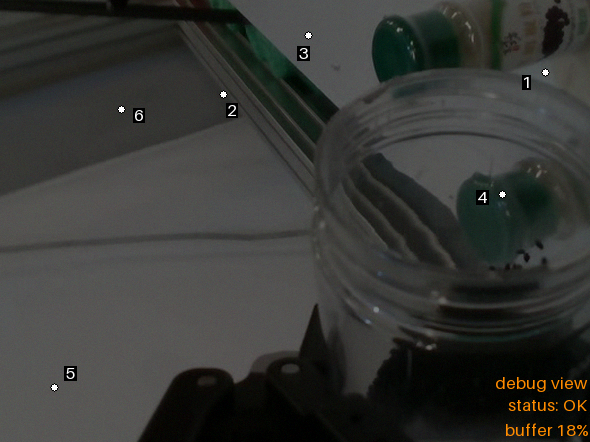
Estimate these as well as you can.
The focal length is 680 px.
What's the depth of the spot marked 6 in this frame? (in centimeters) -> approx. 101.1 cm
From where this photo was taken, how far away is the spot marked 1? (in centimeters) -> approx. 35.7 cm
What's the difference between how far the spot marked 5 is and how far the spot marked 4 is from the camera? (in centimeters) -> approx. 42.8 cm
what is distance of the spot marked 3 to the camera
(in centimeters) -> approx. 61.7 cm
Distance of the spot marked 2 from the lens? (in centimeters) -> approx. 101.2 cm
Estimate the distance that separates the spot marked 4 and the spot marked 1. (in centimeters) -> approx. 13.8 cm
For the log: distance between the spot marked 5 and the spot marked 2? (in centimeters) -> approx. 50.2 cm
